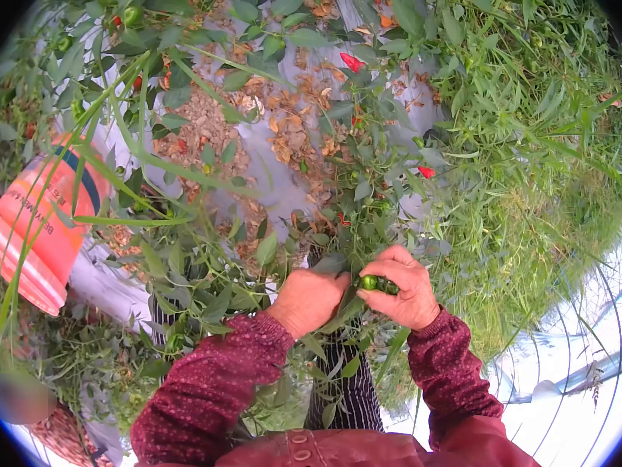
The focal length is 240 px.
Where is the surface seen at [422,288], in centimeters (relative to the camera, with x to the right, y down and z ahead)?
(13.5, 6.6, 26.4)

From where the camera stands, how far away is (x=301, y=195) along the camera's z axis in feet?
2.108

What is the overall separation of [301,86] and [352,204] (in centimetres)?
27.6

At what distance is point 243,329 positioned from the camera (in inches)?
10.66

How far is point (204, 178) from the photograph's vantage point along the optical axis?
529 mm

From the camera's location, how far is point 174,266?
0.299m

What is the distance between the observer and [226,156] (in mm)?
511

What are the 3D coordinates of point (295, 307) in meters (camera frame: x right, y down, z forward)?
(-0.020, 0.094, 0.298)

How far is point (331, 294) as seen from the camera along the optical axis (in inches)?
11.92

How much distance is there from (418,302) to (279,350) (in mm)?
178

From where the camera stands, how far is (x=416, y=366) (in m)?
0.287

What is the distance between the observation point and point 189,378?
207 millimetres

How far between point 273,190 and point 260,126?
0.179 m

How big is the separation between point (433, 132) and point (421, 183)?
15.7 centimetres

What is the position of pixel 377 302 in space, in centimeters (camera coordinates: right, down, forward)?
(8.1, 8.4, 27.8)

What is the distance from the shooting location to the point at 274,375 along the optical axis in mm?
260
